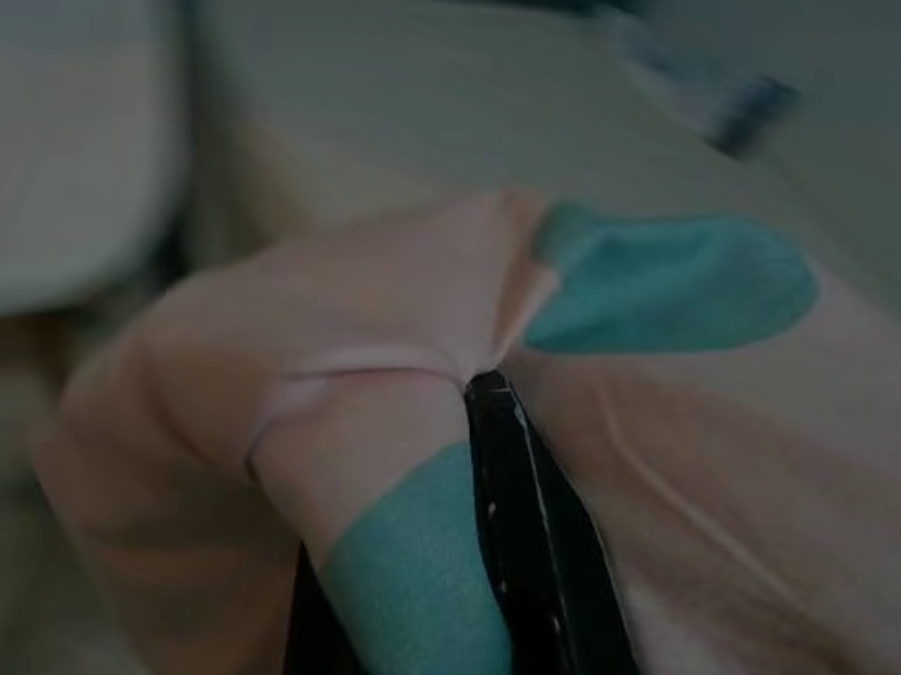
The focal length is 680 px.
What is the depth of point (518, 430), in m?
0.08
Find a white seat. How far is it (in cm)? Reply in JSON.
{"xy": [372, 101], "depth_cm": 78.8}
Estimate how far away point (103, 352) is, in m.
0.11
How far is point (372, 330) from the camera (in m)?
0.09
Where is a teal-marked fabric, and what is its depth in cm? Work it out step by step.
Position in the image: (712, 284)
Edge pixels: (561, 277), (814, 299)
Size in the image = √((814 − 561)² + (299 − 277)²) = 254 px
Physical size ≈ 3.5 cm
Depth = focal length × physical size ÷ size in the image = 680 × 3.5 ÷ 254 = 9.4 cm
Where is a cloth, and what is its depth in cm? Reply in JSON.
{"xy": [715, 392], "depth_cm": 9.3}
